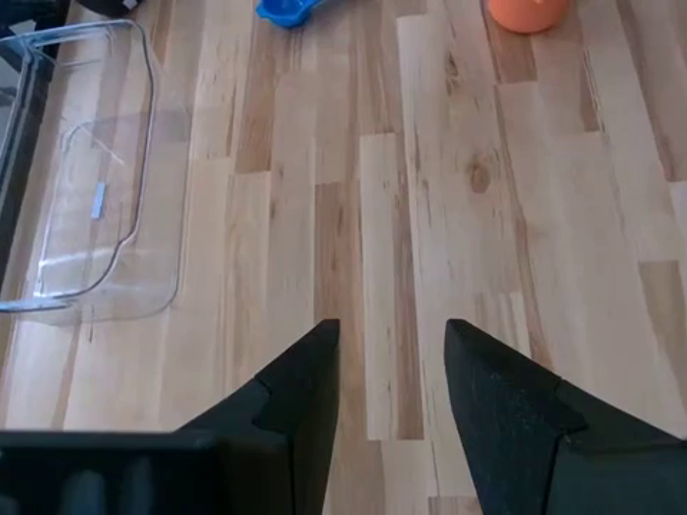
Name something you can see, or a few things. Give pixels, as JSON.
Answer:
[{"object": "clear basket", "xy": [40, 188]}]

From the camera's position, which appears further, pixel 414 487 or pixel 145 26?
pixel 145 26

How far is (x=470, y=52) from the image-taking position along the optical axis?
471mm

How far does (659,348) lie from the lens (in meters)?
0.348

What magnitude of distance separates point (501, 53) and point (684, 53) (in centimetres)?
16.9

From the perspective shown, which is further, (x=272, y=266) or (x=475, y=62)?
(x=475, y=62)

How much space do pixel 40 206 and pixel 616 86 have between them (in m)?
0.590

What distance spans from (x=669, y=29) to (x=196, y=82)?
487mm

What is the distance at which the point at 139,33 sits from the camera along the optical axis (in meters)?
0.558

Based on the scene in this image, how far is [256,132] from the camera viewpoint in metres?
0.481

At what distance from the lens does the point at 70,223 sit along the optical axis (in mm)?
480

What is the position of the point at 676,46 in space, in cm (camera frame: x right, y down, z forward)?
(32.0, -20.3, 43.3)

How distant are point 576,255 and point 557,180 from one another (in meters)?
0.071

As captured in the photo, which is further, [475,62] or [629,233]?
[475,62]

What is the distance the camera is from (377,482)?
35.1 centimetres

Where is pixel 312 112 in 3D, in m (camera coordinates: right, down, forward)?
(-0.031, -0.149, 0.477)

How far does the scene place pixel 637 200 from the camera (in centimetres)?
38.9

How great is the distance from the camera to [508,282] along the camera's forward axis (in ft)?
1.262
